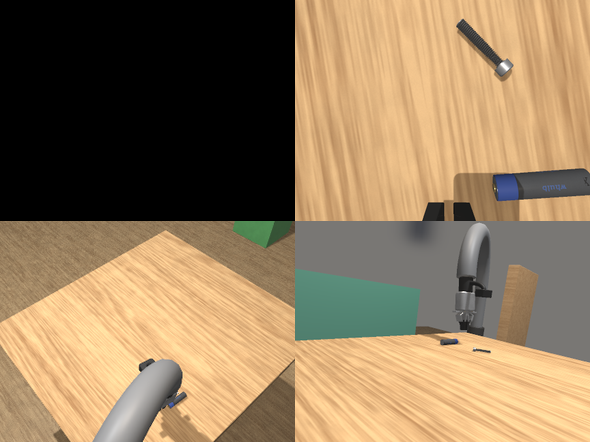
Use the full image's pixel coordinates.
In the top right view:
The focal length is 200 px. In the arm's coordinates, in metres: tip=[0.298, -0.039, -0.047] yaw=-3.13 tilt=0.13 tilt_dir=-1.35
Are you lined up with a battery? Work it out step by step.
Battery: at (541, 185)
Where the gripper would land: (450, 185)
Gap right in the image ≈ 0.063 m
Gap up in the image ≈ 0.007 m
Image right, in the arm's axes = (cos(yaw), sin(yaw)) = (cos(-3.13), sin(-3.13)) = (-1.000, -0.012)
Image up, in the arm's axes = (-sin(yaw), cos(yaw)) = (0.012, -1.000)
Move = gap right × image right + gap up × image up = 0.063 × (-1.000, -0.012) + 0.007 × (0.012, -1.000) = (-0.063, -0.008) m
New position = tip + move = (0.298, -0.039) + (-0.063, -0.008) = (0.235, -0.047) m
Length of the move = √((-0.063)² + (-0.008)²) = 0.064 m
Lined up (within 0.02 m)? 0.064 ≥ 0.02, so no
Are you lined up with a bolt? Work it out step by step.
Bolt: at (484, 48)
Where the gripper would land: (450, 185)
Gap right in the image ≈ 0.026 m
Gap up in the image ≈ 0.105 m
Image right, in the arm's axes = (cos(yaw), sin(yaw)) = (cos(-3.13), sin(-3.13)) = (-1.000, -0.012)
Image up, in the arm's axes = (-sin(yaw), cos(yaw)) = (0.012, -1.000)
Move = gap right × image right + gap up × image up = 0.026 × (-1.000, -0.012) + 0.105 × (0.012, -1.000) = (-0.025, -0.105) m
New position = tip + move = (0.298, -0.039) + (-0.025, -0.105) = (0.273, -0.144) m
Length of the move = √((-0.025)² + (-0.105)²) = 0.108 m
Lined up (within 0.02 m)? 0.108 ≥ 0.02, so no
